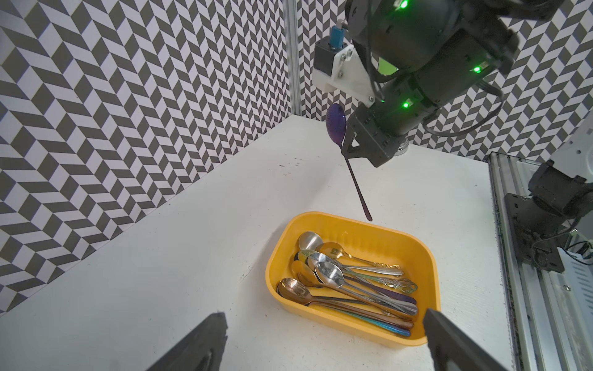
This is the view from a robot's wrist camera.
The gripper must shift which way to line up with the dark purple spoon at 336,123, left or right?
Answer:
Easy: right.
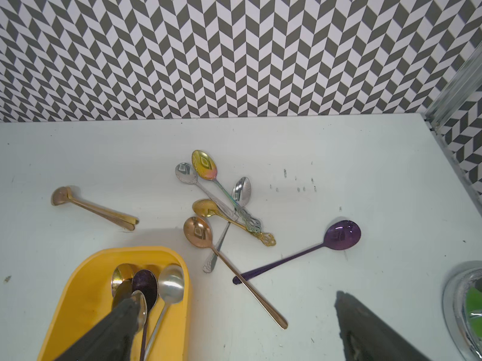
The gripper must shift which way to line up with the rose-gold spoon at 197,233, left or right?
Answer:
Easy: left.
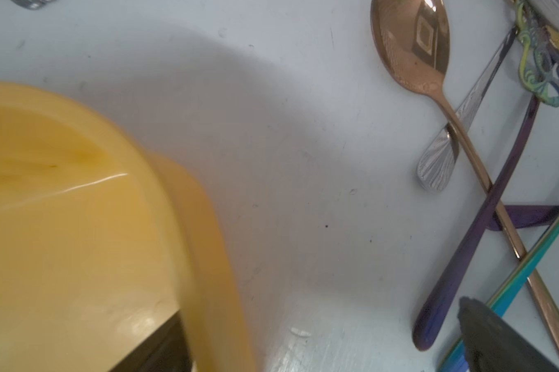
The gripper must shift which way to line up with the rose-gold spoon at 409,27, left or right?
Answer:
Easy: right.
